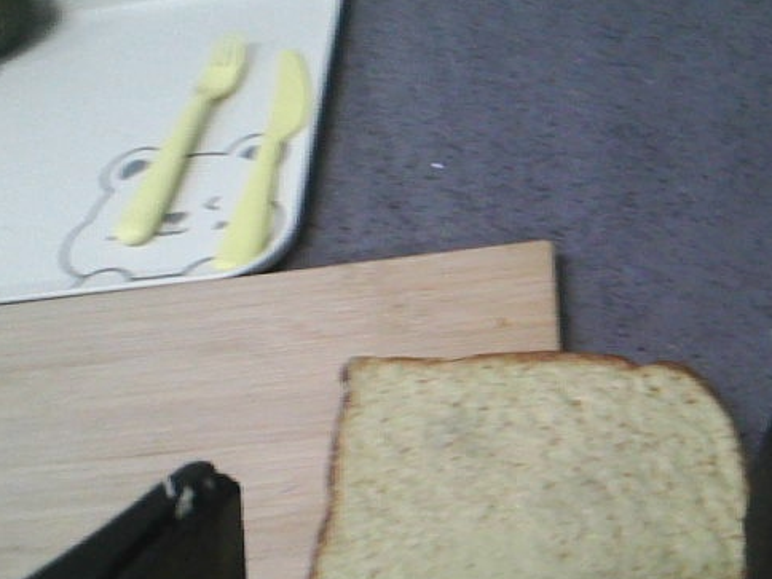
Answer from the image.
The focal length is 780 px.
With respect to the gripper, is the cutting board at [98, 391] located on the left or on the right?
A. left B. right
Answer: A.
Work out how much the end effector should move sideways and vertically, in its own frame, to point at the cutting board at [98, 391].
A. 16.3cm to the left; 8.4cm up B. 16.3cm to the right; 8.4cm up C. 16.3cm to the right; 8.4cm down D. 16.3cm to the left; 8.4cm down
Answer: D.
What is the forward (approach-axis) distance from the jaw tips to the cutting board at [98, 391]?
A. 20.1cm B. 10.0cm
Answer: A.
